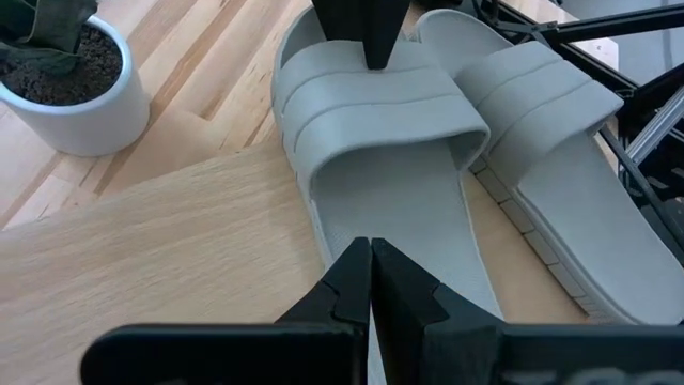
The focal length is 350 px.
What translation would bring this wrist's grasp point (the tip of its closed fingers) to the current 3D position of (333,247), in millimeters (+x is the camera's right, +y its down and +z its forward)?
(-16, 9, 80)

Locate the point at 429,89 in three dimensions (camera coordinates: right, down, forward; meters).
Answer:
(0.043, -0.054, 0.176)

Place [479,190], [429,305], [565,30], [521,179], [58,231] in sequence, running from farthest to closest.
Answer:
[565,30] → [479,190] → [521,179] → [58,231] → [429,305]

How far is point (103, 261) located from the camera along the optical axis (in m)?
0.16

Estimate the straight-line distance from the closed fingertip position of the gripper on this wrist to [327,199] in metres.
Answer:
0.08

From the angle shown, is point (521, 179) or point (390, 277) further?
point (521, 179)

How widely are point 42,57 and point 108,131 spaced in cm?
6.7

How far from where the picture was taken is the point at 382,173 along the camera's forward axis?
0.20m

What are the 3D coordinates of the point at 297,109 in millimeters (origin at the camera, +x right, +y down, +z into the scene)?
(-22, -40, 161)

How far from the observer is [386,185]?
0.20 metres

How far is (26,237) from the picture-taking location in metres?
0.15

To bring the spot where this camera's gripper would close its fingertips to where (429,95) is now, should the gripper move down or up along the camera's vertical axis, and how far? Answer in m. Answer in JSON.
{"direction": "up", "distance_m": 0.069}

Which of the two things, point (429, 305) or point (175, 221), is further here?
point (175, 221)

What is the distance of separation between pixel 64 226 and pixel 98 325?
49 mm

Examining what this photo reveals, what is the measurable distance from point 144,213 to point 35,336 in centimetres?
6.4

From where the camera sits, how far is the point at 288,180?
0.20 m

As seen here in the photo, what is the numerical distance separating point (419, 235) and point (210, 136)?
245 millimetres

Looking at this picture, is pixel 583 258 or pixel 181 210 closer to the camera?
pixel 181 210

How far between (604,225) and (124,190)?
11.42 inches

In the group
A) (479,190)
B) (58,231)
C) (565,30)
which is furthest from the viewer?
(565,30)

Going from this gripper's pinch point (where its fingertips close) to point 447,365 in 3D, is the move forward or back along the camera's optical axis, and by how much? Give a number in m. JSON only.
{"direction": "back", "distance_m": 0.059}

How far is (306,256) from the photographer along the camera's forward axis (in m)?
0.19

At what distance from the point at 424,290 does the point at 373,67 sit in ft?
0.44

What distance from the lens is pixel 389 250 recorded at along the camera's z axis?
9.4cm

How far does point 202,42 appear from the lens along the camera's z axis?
0.38 metres

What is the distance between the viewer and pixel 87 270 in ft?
0.51

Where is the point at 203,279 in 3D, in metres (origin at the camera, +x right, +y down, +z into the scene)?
(-0.069, 0.042, 0.170)
